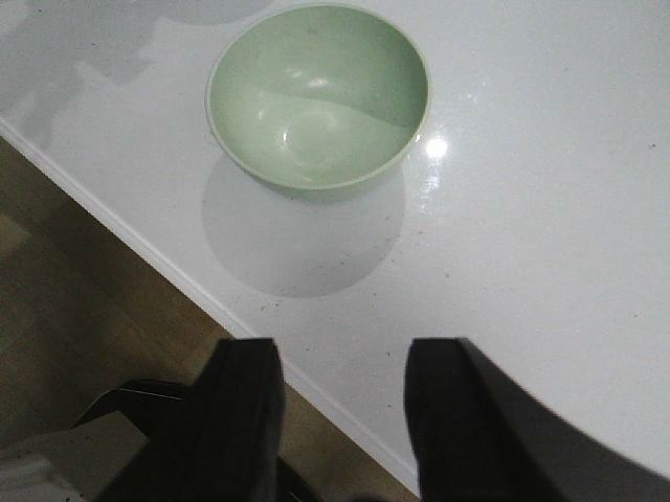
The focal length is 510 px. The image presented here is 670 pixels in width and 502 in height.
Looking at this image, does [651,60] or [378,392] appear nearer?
[378,392]

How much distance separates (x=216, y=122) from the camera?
0.967 ft

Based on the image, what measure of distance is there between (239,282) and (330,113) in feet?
0.46

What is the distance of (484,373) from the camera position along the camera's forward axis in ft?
0.31

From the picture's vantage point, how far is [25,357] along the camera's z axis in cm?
103.8

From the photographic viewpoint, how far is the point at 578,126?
0.36 m

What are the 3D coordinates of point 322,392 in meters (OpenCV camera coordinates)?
(-0.005, 0.090, 0.300)

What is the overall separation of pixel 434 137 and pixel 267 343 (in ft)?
0.94

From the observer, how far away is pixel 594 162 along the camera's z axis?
35.1 cm

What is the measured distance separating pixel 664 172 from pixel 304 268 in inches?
9.77

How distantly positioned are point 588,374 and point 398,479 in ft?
0.41

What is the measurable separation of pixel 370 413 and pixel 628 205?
21.4 cm

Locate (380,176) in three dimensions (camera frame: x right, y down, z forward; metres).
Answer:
(0.028, -0.036, 0.294)

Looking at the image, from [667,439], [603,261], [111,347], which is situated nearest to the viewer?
[667,439]

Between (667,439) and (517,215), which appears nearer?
(667,439)

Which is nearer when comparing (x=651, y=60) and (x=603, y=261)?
(x=603, y=261)

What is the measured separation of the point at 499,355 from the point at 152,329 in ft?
2.90

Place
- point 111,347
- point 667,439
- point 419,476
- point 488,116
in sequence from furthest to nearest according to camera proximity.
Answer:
point 111,347 > point 488,116 > point 667,439 > point 419,476

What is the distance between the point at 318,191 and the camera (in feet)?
0.95

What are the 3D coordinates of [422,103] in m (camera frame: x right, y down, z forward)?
(0.053, -0.080, 0.303)

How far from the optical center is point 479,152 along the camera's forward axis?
357mm

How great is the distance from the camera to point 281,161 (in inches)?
13.90

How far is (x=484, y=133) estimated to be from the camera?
363 millimetres
